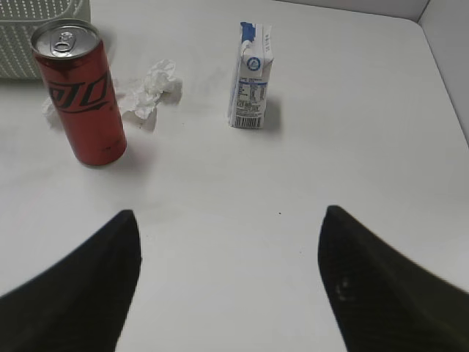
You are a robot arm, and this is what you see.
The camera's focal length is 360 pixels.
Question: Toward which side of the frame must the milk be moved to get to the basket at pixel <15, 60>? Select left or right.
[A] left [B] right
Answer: A

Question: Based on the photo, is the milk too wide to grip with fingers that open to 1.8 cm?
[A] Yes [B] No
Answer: A

